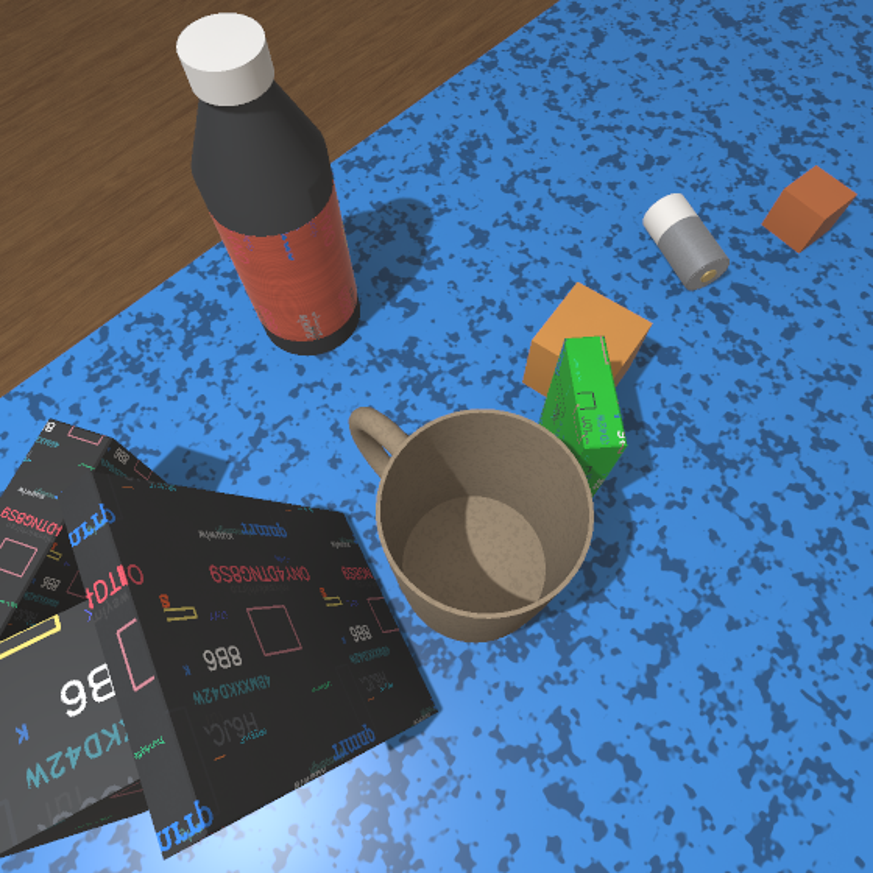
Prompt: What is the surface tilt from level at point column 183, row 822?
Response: 24 degrees

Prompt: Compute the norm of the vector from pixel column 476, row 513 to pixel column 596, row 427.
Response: 9.3cm

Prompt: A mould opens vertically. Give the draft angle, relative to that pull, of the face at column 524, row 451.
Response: 1 degree

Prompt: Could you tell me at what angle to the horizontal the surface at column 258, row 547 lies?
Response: 66 degrees

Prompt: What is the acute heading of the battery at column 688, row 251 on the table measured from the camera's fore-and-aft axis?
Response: 20 degrees

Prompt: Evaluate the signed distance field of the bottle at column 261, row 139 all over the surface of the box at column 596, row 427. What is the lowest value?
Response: 11.5cm

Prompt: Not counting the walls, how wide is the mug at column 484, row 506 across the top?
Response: 7.2cm

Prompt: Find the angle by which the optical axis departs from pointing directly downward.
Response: 24 degrees

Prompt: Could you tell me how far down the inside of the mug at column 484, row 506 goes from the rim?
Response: 9.1cm

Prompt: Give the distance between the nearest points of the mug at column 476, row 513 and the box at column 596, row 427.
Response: 0.8cm

